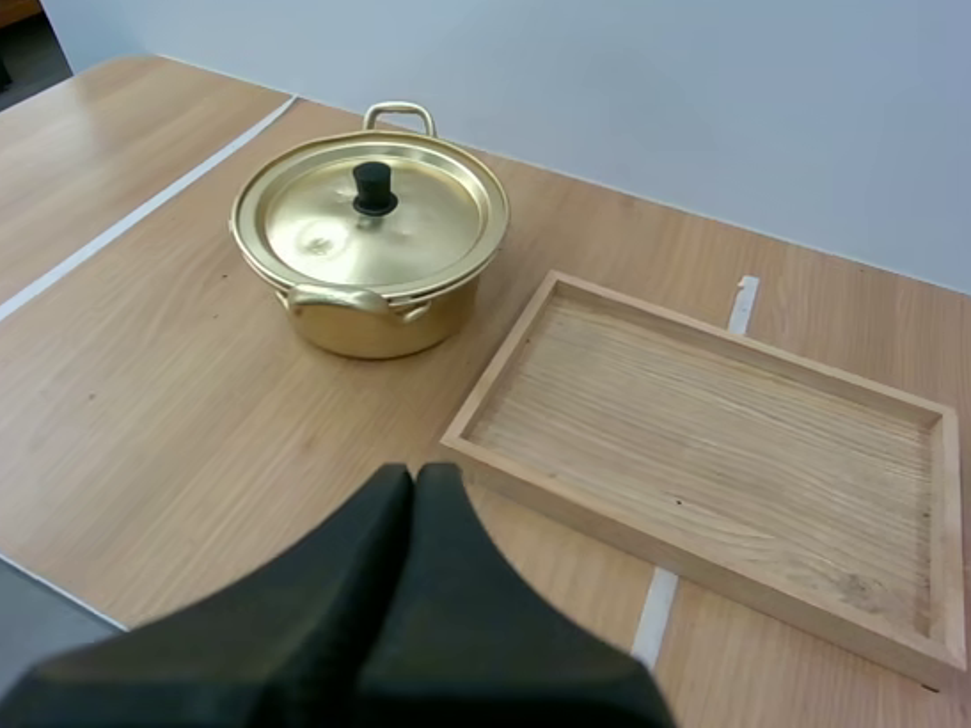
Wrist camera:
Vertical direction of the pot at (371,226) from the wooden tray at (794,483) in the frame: up
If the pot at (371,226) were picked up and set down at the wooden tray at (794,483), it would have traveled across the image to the right.
